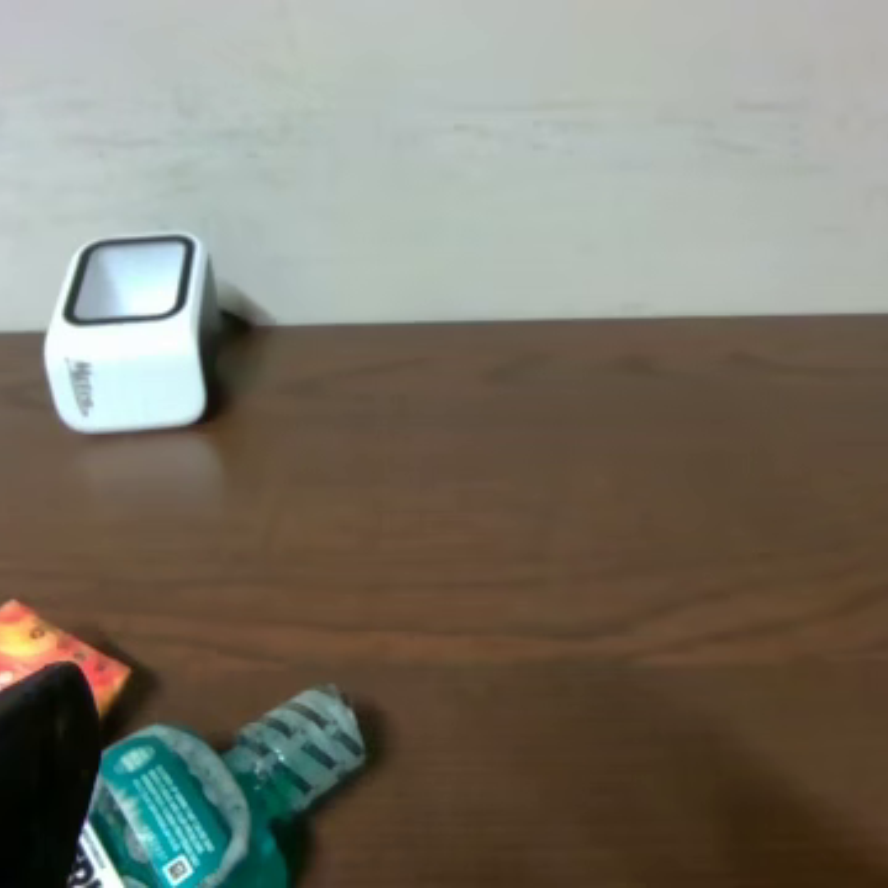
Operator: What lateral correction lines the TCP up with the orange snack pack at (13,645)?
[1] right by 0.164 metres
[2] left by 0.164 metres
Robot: 2
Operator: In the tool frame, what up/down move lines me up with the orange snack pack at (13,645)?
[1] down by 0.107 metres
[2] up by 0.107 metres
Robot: 1
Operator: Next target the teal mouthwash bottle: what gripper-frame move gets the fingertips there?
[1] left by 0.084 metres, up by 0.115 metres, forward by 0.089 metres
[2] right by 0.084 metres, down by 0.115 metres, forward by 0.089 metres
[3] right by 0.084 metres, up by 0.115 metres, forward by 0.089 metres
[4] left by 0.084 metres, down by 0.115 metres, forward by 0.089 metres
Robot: 4
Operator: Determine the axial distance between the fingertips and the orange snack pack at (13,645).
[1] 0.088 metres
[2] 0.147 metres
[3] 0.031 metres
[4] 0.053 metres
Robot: 2
